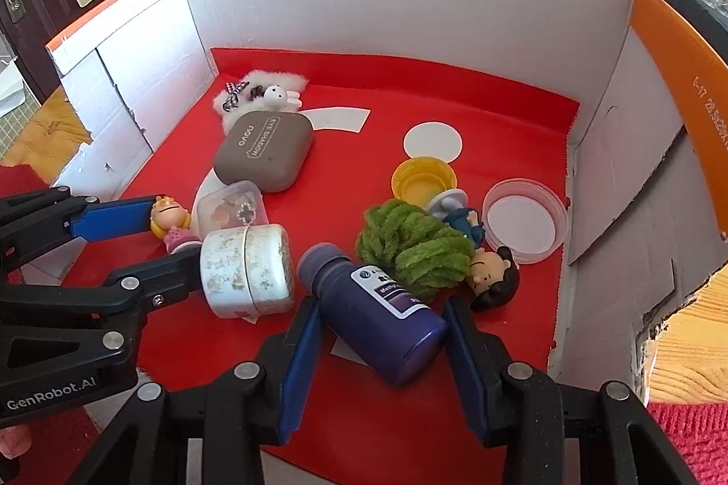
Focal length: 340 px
Input: Looking at the picture, what's the actual width of the purple bottle at <377, 309>?
Output: 2.6 cm.
Input: What distance is there between the white jar at <245, 270> and the purple bottle at <377, 309>?
Output: 4.8 cm.
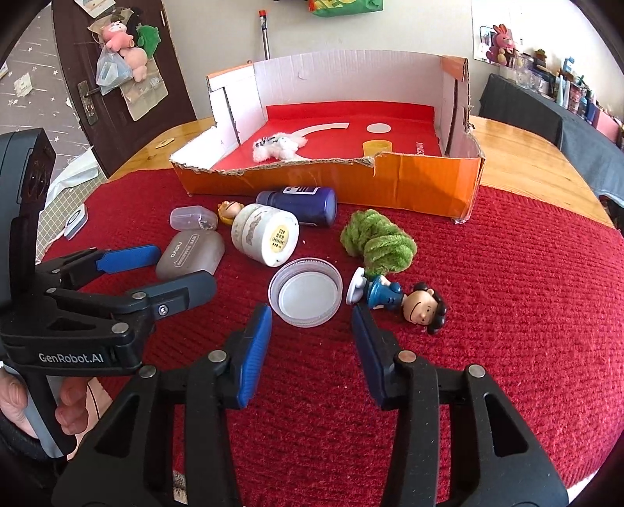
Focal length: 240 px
Input: Looking at the picture, what's the actual width of the cream jar at <265, 234>?
Output: 4.3 cm.
Input: What distance is there between the white upturned lid at <305, 295> and the cream jar at <265, 234>?
Output: 4.1 cm.
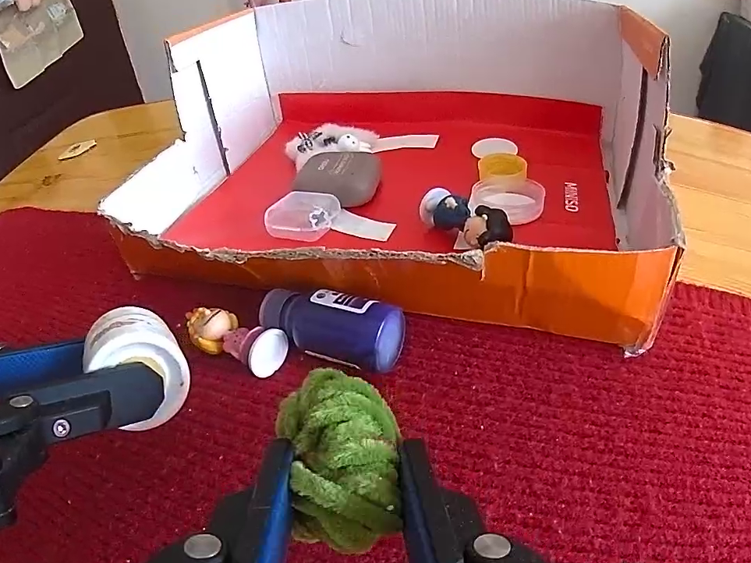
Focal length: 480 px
Input: Looking at the picture, what's the actual width of the green fuzzy ball at <341, 462>?
Output: 2.5 cm.
